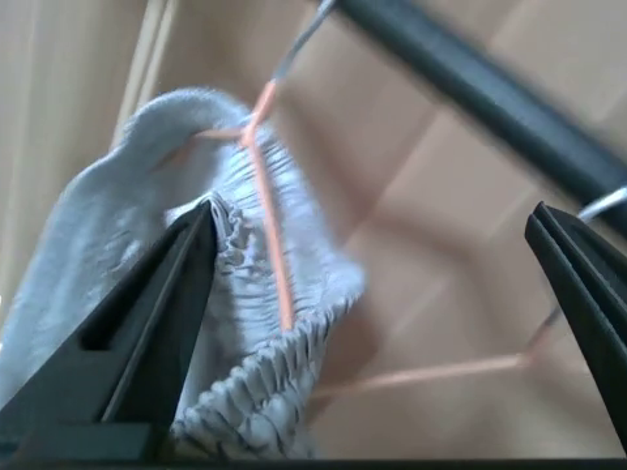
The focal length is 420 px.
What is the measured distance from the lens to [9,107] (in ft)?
2.054

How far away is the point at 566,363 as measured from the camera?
0.288 m

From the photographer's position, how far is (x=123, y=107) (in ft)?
1.452

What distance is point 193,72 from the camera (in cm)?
43.9
